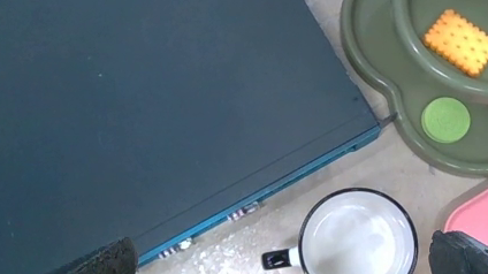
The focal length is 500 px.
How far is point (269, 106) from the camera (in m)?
0.444
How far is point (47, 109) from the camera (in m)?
0.447
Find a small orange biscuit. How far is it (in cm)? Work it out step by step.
Location: (457, 39)
Edge pixels: (434, 24), (487, 61)
Size in pixels = √((487 − 434)² + (61 − 24)²) = 65 px
Actual size ≈ 4.5 cm
Depth = focal length × actual size ÷ size in pixels = 500 × 4.5 ÷ 65 = 34.6 cm
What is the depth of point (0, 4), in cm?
46.7
